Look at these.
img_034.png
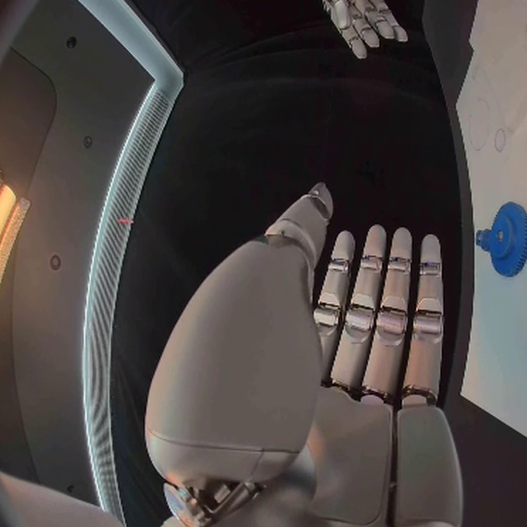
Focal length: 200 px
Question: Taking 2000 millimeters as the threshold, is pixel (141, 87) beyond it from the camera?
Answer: no

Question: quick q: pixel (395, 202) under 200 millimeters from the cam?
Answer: no

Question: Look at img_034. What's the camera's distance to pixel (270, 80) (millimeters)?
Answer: 769 millimeters

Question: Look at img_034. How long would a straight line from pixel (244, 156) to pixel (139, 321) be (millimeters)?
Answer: 842 millimeters

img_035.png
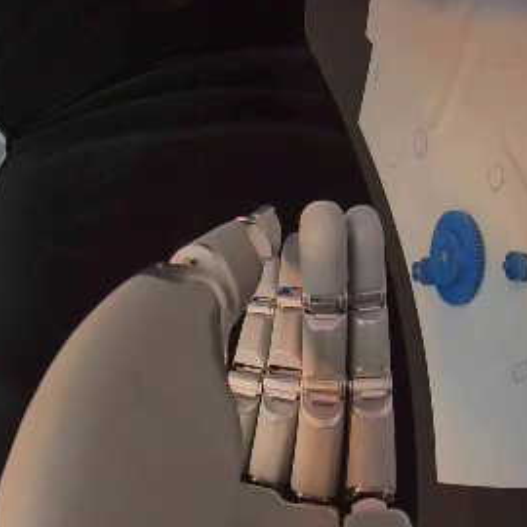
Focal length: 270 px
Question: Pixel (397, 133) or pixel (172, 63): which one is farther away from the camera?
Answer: pixel (172, 63)

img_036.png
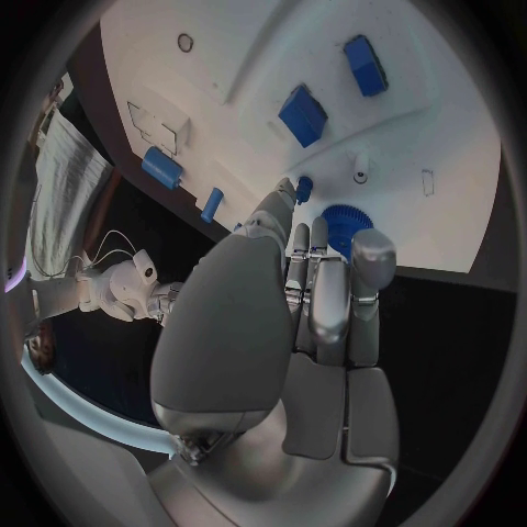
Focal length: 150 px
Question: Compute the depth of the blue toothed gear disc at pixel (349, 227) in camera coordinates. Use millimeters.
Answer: 130 millimeters

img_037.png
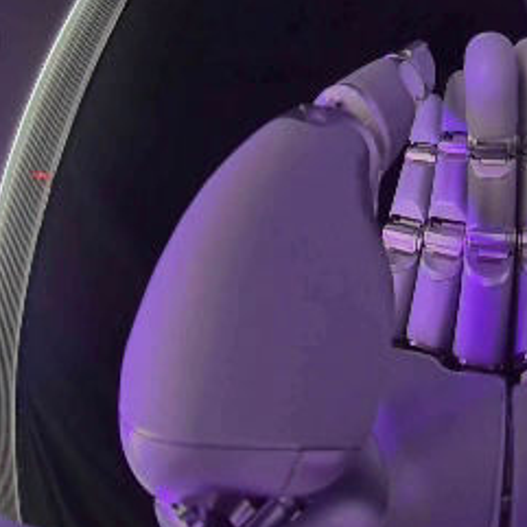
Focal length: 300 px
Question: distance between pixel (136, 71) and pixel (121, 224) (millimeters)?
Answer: 493 millimeters

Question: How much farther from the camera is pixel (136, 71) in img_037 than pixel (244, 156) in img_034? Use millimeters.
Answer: 267 millimeters

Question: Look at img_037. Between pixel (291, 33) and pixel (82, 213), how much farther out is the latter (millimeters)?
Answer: 314 millimeters

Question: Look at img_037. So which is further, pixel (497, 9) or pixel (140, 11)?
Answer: pixel (140, 11)

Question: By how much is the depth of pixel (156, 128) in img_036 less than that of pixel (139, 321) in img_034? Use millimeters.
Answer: 804 millimeters

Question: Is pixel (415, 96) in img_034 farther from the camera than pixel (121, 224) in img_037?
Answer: no

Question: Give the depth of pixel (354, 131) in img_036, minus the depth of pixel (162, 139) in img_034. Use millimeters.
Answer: -1144 millimeters

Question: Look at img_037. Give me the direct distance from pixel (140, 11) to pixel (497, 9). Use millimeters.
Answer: 1386 millimeters

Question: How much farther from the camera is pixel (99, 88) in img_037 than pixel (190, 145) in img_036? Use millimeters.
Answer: 979 millimeters

